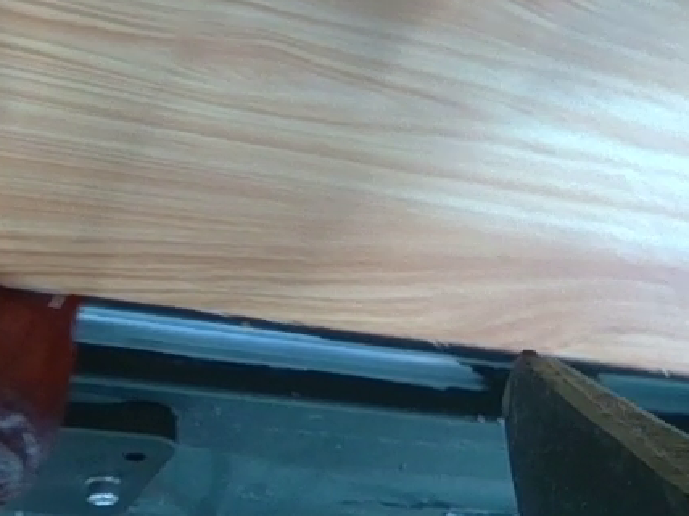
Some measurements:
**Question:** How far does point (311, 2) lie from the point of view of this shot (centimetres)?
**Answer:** 15.6 cm

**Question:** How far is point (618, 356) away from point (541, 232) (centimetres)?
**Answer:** 7.1 cm

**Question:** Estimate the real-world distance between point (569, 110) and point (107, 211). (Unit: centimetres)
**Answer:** 8.6 cm

